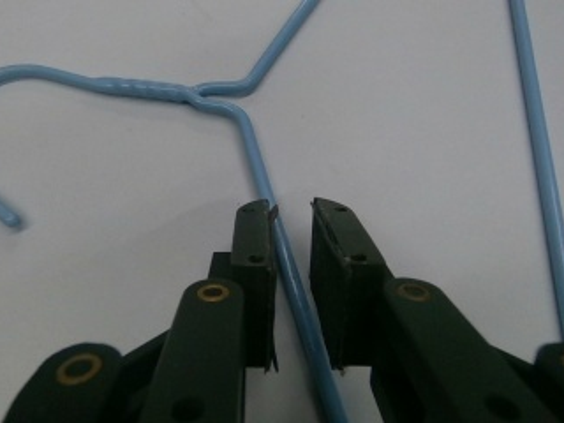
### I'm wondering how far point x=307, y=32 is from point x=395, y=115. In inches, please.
Close to 1.8 inches.

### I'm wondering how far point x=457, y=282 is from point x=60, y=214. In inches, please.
Close to 4.6 inches.

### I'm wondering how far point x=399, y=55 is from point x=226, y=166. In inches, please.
Close to 3.0 inches.

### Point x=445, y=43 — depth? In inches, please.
Roughly 5.7 inches.

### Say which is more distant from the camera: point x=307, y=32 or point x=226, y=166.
It would be point x=307, y=32.

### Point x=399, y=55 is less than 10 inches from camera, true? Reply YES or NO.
YES

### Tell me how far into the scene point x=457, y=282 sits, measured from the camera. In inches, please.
Around 4.4 inches.

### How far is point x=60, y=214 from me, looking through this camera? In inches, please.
4.4 inches or so.

